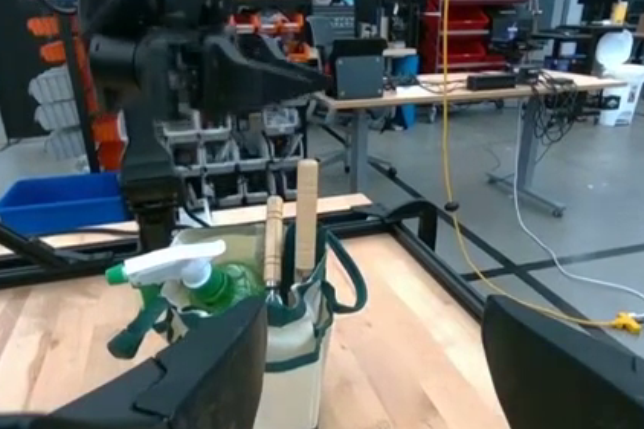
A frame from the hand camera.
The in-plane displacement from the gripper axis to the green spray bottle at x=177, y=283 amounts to 13.4 cm to the left and 13.2 cm down.
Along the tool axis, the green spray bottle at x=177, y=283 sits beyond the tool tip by 27.7 cm.
